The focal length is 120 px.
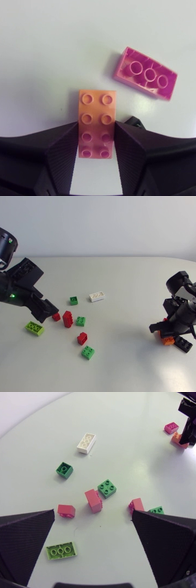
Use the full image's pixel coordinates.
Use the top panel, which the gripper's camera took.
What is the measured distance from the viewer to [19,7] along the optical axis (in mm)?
117

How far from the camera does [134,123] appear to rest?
0.379ft

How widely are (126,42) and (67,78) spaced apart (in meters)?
0.08

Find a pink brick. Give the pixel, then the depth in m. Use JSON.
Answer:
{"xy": [147, 73], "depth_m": 0.114}

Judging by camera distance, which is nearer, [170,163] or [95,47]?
[170,163]

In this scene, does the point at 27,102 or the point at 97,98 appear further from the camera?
the point at 27,102

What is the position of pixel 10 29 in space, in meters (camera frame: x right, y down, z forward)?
(-0.120, -0.092, 0.119)

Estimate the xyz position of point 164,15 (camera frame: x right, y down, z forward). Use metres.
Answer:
(0.095, -0.116, 0.129)

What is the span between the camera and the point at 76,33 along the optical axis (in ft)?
0.41

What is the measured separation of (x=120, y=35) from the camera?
12.8cm

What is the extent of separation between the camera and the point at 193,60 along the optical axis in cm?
13.5

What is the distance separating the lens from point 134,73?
0.11m

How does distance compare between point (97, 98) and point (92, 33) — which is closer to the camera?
point (97, 98)

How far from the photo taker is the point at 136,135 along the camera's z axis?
0.07 m

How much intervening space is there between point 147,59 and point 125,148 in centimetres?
8.3

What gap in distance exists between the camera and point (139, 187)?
0.05 meters

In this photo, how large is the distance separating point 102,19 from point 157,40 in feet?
0.24

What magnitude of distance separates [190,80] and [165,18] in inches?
3.75
